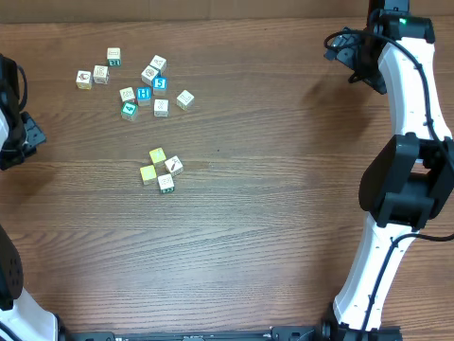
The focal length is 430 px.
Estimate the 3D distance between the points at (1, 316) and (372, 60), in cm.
69.4
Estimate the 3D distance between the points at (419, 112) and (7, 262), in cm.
54.0
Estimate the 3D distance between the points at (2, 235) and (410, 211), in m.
0.519
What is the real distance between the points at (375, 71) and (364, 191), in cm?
32.1
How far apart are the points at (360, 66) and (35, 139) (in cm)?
60.9
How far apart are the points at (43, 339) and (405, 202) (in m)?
0.543
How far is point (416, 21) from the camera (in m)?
0.641
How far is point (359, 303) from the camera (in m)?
0.654
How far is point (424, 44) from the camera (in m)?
0.618
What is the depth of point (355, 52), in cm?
80.1
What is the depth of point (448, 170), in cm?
53.6
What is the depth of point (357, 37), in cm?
82.3
